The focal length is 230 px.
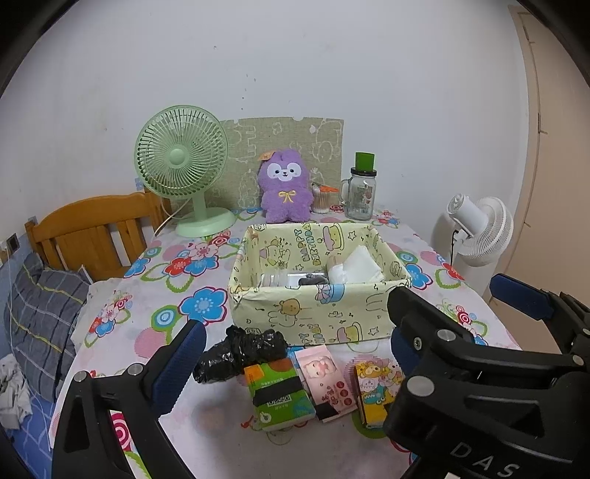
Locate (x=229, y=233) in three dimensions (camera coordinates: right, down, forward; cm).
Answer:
(-17.2, -6.1, 55.6)

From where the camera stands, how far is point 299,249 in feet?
1.177

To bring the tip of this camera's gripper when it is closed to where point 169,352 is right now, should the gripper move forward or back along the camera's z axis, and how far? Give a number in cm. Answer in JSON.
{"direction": "back", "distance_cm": 5.4}

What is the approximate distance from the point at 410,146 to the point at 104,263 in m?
1.265

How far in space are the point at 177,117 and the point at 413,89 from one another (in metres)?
0.731

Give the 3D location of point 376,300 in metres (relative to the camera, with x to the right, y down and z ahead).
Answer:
(0.084, 0.046, 0.230)

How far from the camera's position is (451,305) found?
320 millimetres

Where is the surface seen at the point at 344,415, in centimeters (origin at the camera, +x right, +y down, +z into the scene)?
(4.9, 16.3, 19.0)

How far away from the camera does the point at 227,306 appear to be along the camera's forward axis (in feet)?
1.092

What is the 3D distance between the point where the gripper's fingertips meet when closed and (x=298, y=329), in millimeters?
123

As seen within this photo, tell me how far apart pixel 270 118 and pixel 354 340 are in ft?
2.023

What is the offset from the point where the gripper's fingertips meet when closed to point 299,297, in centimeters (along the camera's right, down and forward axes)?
(0.2, 0.3, 8.5)

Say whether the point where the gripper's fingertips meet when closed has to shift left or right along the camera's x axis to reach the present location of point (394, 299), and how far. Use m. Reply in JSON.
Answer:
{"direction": "right", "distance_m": 0.049}

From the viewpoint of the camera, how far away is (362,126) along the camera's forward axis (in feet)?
2.008

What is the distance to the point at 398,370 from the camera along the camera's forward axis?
0.207 m

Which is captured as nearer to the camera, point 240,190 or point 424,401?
point 424,401

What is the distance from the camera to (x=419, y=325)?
0.077 metres

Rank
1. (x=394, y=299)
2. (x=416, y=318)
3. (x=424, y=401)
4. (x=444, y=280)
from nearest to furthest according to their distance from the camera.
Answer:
(x=424, y=401) → (x=416, y=318) → (x=394, y=299) → (x=444, y=280)

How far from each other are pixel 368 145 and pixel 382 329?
0.610 metres

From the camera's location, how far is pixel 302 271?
378mm

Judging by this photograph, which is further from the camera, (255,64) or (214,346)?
(255,64)

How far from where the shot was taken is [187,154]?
39.6cm

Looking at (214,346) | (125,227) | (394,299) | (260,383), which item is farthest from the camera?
(125,227)

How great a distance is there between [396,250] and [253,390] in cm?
41.6

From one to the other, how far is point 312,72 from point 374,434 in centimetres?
80.4

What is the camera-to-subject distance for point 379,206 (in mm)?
735

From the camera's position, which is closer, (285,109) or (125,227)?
(285,109)
